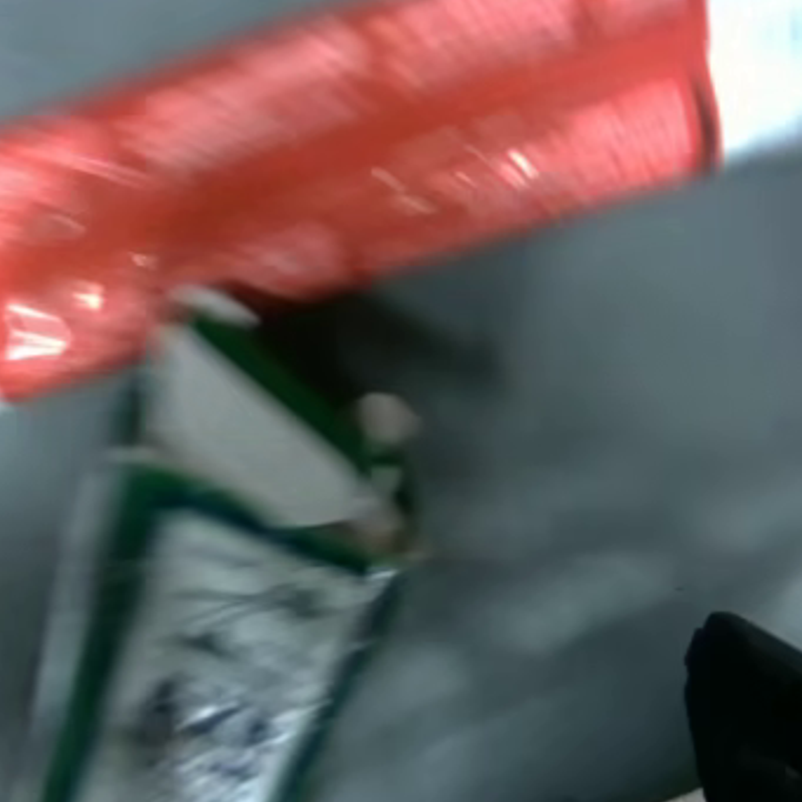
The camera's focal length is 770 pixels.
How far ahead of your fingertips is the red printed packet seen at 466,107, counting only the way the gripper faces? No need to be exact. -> 1 centimeter
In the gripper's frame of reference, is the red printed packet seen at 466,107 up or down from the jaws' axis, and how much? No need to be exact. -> up by 6 centimeters
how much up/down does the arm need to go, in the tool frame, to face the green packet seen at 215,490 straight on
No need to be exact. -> up by 3 centimeters
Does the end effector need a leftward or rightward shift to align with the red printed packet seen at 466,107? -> right
